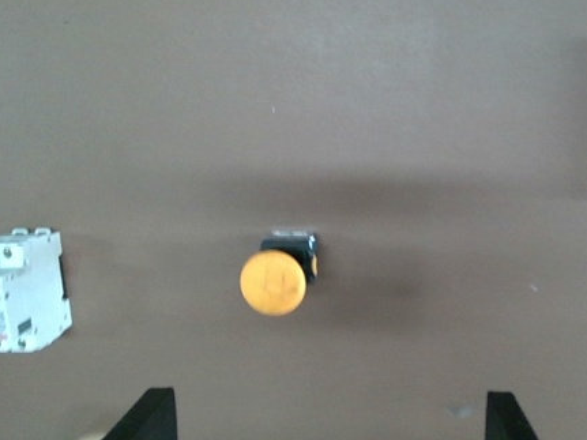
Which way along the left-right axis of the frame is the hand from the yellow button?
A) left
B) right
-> B
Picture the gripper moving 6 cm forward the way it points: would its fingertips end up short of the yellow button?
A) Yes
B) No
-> A
